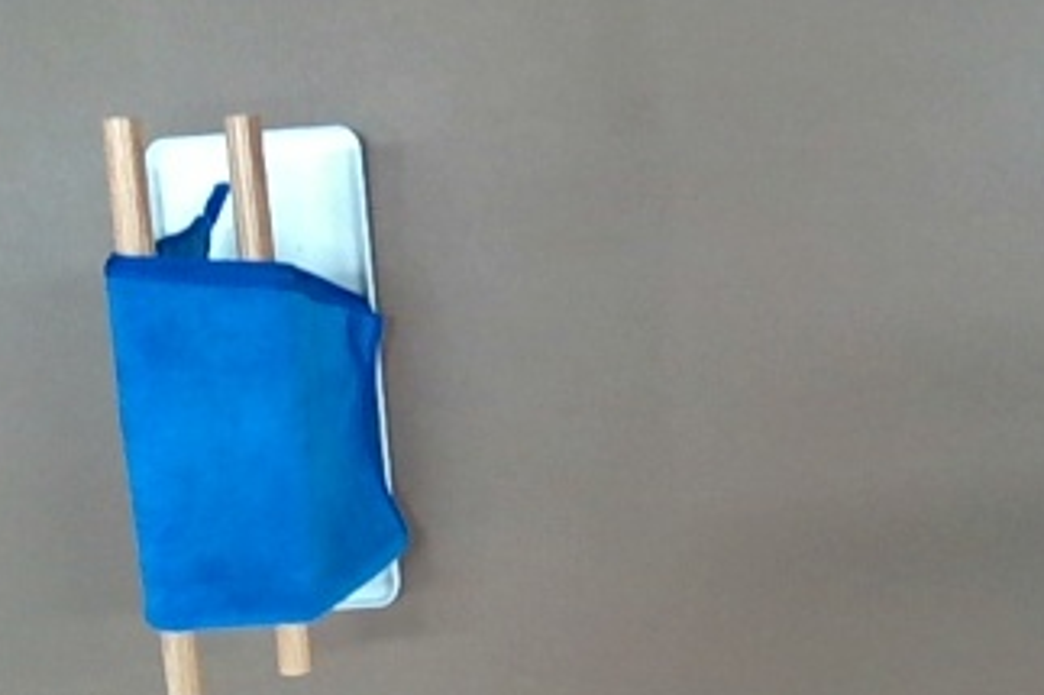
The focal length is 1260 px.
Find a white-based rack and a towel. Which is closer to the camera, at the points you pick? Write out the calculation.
White-based rack: pixel (318, 166), depth ~ 61.3 cm
Towel: pixel (250, 444), depth ~ 52.4 cm
Compare the depths: 52.4 < 61.3
Closer to the camera: towel
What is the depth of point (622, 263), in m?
0.62
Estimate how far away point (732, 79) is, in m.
0.61
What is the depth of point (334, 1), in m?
0.61
